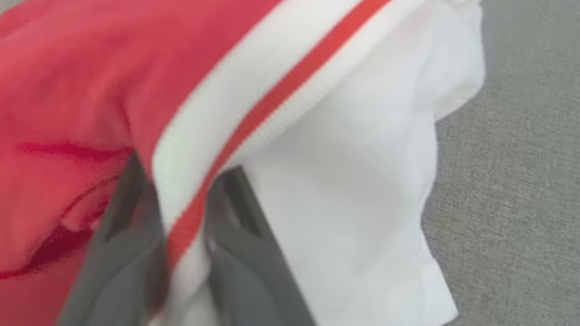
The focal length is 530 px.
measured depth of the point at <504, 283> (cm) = 28.1
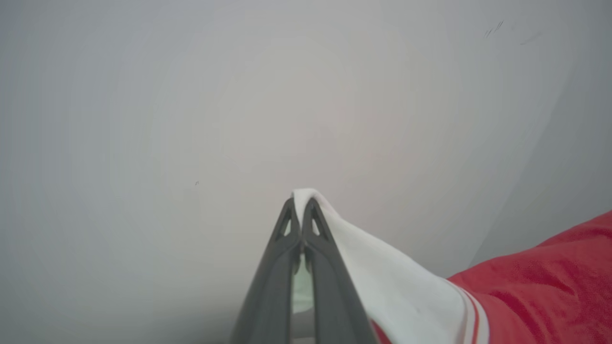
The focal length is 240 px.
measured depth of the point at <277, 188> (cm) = 45.1
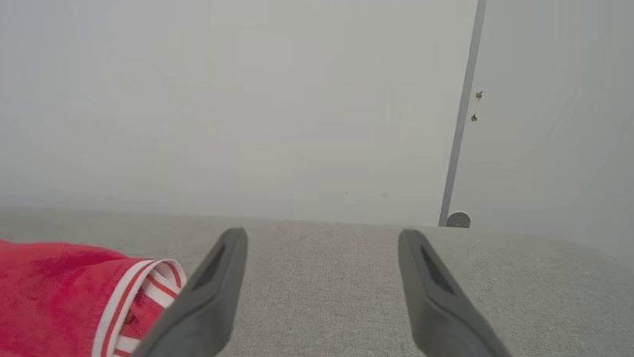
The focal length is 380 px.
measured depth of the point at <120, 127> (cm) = 61.5
